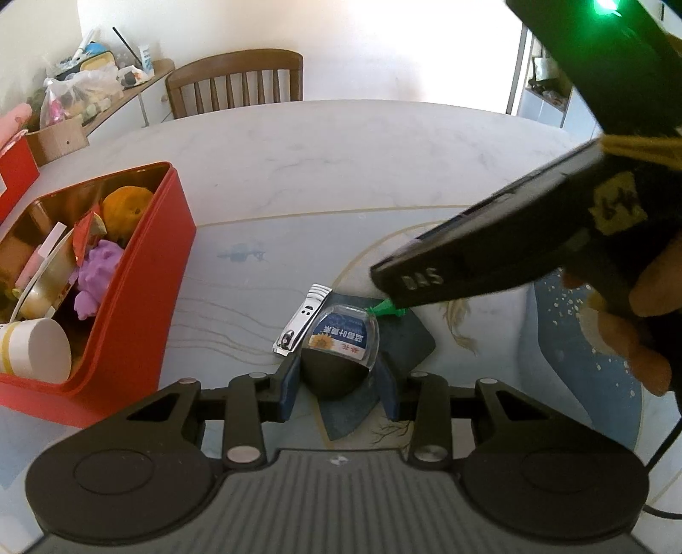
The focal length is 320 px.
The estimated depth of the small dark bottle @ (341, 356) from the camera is 14.9 cm.
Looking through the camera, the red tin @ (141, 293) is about 15.4 cm away.
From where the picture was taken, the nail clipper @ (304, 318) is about 18.6 cm away.
